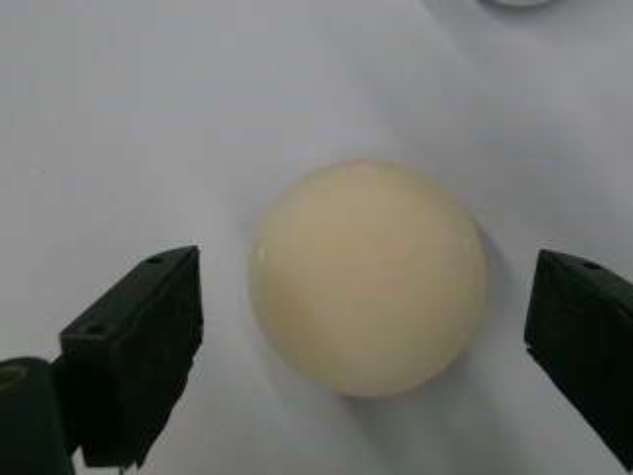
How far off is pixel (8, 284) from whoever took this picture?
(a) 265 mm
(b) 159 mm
b
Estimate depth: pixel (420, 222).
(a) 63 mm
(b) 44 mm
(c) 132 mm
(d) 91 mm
c
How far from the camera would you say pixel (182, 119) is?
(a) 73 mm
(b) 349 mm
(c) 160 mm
c
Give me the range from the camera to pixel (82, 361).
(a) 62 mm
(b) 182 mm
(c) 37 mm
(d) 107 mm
a
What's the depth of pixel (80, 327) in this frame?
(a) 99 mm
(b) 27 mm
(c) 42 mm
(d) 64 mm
d
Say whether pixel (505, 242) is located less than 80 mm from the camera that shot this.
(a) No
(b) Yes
a
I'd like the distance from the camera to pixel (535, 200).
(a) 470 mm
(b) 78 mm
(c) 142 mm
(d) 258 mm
c
